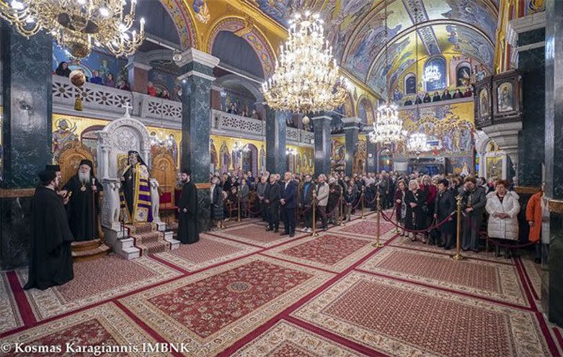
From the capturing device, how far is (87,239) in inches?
220

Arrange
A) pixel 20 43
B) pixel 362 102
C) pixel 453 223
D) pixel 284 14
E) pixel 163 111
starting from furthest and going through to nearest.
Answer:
1. pixel 362 102
2. pixel 163 111
3. pixel 284 14
4. pixel 453 223
5. pixel 20 43

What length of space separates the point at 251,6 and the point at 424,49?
14400 millimetres

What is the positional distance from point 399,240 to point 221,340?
5432mm

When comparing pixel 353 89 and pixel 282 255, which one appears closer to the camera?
pixel 282 255

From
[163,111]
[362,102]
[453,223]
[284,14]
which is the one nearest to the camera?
[453,223]

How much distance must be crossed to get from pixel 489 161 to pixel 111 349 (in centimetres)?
1833

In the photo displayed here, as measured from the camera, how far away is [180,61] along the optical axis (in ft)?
25.3

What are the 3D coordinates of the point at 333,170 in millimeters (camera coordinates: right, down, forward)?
(4348, -696, 22875)

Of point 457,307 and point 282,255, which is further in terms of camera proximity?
point 282,255

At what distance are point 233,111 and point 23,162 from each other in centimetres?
1314

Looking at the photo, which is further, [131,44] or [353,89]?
[353,89]

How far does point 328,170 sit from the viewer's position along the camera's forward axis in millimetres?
12320

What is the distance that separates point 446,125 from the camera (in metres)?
18.8

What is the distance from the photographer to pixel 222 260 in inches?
207

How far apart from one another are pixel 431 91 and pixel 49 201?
2238 centimetres

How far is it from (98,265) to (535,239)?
8.04 metres

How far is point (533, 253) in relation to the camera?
562 cm

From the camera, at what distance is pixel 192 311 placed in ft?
10.9

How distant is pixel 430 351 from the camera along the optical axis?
2551 millimetres

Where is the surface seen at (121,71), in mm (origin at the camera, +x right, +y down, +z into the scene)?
(-8195, -5475, 13938)

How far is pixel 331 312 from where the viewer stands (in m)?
3.29

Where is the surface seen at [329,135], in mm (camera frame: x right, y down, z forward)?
(2167, -1947, 12391)
